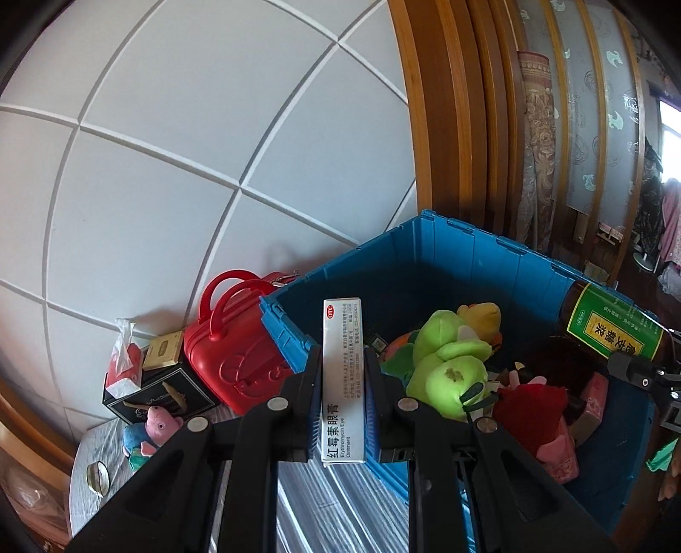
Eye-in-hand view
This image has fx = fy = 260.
(1) Estimate, in the real 3D scene, the distance from the point at [235, 85] to the point at [357, 71].
Options: 63 centimeters | 29 centimeters
Solution: 29 centimeters
(2) 20 centimeters — is the point at [235, 85] closer than that to the camera?
Options: Yes | No
Solution: No
(3) From the camera's viewpoint, is the point at [451, 202] closer in than the point at [469, 354]?
Options: No | Yes
Solution: No
(4) Along the viewing direction, how far away is the point at [193, 314]?
Options: 534 centimeters | 121 centimeters | 254 centimeters | 57 centimeters
Solution: 57 centimeters
(5) Which one is deeper in the image, the point at [422, 383] or the point at [251, 186]?
Options: the point at [422, 383] | the point at [251, 186]
Solution: the point at [251, 186]
(6) How far from the camera would you say the point at [357, 71] is?
Options: 66 centimeters | 94 centimeters | 47 centimeters | 33 centimeters
Solution: 47 centimeters
(7) Now find how far the point at [422, 383] is from the point at [193, 314].
Options: 55 centimeters | 30 centimeters
Solution: 55 centimeters
